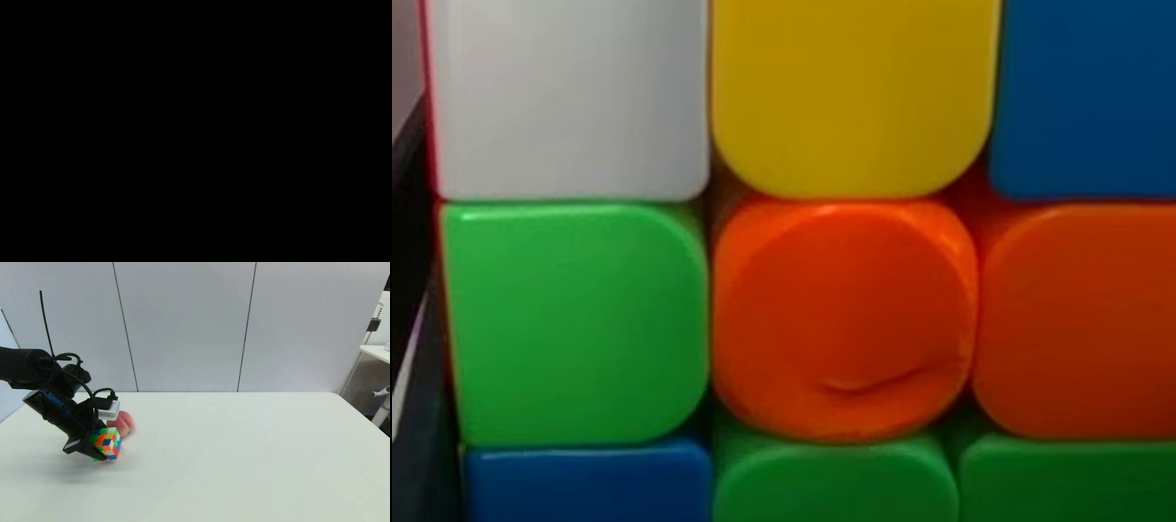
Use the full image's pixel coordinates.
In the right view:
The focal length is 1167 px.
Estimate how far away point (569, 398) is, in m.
0.09
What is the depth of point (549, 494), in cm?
9.0
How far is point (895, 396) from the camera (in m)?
0.09
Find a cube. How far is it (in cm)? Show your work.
Pixel: (842, 241)
Edge pixels: (713, 318), (976, 322)
Size in the image = √((976 − 713)² + (322 − 318)²) = 263 px
Real size ≈ 2.0 cm
Distance = focal length × real size / size in the image = 1167 × 2.0 / 263 = 8.9 cm
